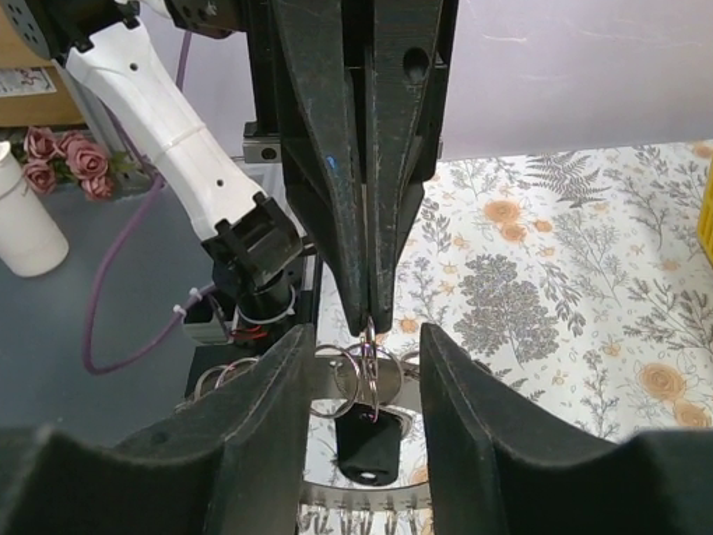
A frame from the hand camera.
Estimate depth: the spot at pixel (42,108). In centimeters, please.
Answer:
88.2 cm
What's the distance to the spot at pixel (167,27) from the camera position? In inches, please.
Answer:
27.8 in
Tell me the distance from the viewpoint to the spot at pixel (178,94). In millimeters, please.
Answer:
487 mm
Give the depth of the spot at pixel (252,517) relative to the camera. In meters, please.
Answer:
0.074 m
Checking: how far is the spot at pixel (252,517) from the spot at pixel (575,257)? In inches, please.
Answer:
24.3 in
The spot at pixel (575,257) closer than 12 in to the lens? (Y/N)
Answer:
N
